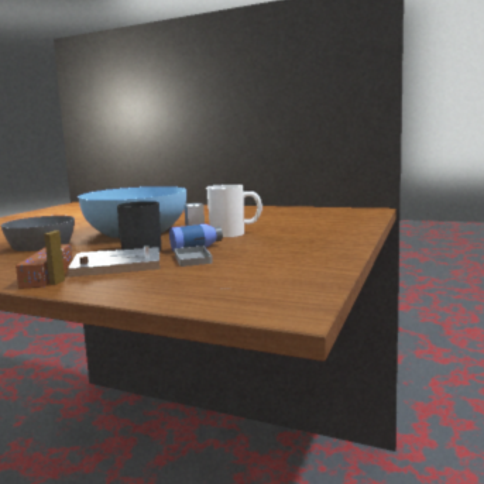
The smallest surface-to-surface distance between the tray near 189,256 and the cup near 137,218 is 49 millimetres.
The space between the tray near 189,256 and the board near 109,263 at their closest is 28 millimetres.
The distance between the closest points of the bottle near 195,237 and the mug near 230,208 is 59 millimetres.
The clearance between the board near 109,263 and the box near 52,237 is 19 millimetres.
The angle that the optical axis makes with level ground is 13 deg.
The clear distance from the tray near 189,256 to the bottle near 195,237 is 9 millimetres.
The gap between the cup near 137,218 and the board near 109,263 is 14 millimetres.
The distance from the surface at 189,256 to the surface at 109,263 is 149 millimetres.
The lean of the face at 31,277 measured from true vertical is 0 deg.
